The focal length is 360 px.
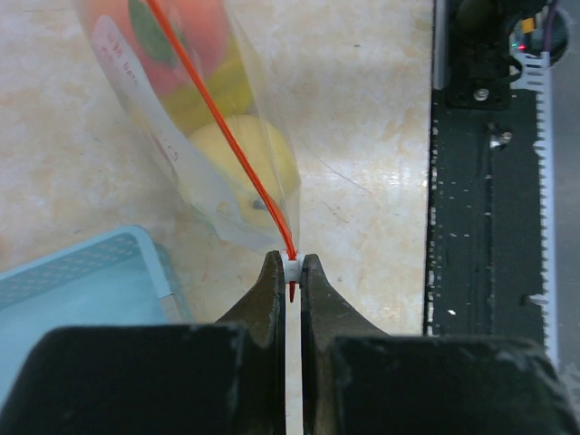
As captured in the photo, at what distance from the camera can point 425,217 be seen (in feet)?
1.214

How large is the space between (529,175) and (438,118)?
11.3 cm

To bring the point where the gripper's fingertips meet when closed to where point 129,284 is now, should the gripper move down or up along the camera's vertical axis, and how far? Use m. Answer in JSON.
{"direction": "down", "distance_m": 0.047}

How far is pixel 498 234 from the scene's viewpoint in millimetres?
362

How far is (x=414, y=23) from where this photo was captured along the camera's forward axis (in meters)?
0.405

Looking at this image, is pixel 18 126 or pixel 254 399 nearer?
pixel 254 399

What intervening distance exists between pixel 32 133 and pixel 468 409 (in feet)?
1.551

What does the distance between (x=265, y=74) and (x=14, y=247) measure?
1.050 ft

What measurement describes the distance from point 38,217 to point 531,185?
0.518 metres

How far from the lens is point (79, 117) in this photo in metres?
0.383

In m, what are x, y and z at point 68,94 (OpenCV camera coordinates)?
(-0.250, -0.136, 0.387)

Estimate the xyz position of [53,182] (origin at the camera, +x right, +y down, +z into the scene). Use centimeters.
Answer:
(-25.6, -3.8, 37.1)

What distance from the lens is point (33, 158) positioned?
37.5cm

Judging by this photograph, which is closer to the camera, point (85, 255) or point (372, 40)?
point (85, 255)

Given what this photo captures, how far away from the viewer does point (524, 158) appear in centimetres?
37.3

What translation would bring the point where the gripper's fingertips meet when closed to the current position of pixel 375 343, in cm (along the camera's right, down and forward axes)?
(0.7, -0.7, -11.6)

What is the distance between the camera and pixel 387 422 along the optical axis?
0.095ft

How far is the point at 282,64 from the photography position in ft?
1.296

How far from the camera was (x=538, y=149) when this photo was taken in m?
0.377

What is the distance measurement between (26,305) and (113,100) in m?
0.230

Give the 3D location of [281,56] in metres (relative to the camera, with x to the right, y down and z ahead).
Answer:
(-0.015, -0.182, 0.397)

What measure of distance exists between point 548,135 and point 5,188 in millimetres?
584

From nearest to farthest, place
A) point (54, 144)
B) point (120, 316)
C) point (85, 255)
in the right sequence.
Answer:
1. point (85, 255)
2. point (120, 316)
3. point (54, 144)

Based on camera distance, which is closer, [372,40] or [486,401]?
[486,401]

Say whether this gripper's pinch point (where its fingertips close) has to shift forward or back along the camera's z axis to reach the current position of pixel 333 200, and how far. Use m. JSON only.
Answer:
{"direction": "forward", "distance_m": 0.223}

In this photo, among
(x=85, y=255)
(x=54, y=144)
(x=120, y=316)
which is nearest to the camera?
(x=85, y=255)

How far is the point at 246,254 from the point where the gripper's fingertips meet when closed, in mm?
219
